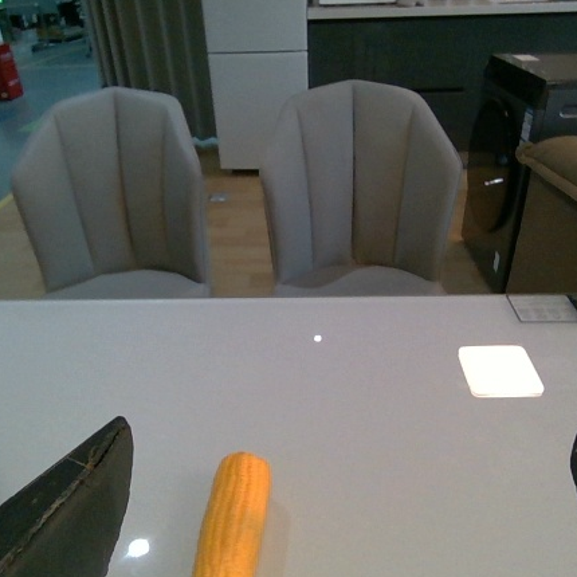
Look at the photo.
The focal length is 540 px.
Lateral shift needed to align the end effector with the corn?
left 7.0 centimetres
What's the forward offset of the corn from the fingertips along the tool axis?
19.6 centimetres
